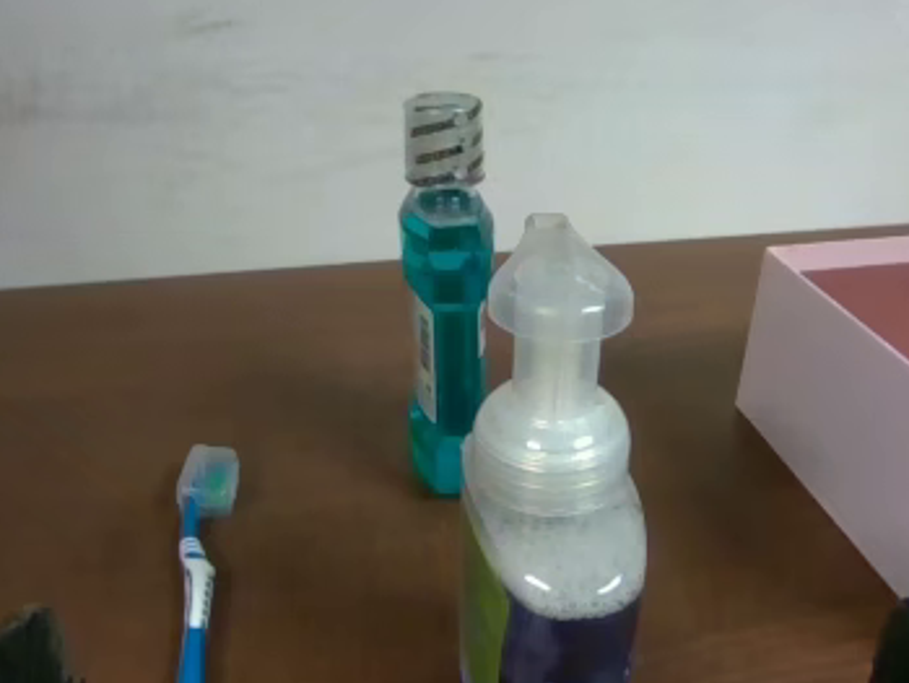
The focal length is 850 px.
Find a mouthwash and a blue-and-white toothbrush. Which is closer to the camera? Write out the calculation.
Mouthwash: pixel (442, 214), depth ~ 33.7 cm
Blue-and-white toothbrush: pixel (206, 489), depth ~ 37.5 cm
Depths: 33.7 < 37.5
Closer: mouthwash
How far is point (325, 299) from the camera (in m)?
0.577
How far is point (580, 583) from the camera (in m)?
0.210
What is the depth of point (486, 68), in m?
0.584
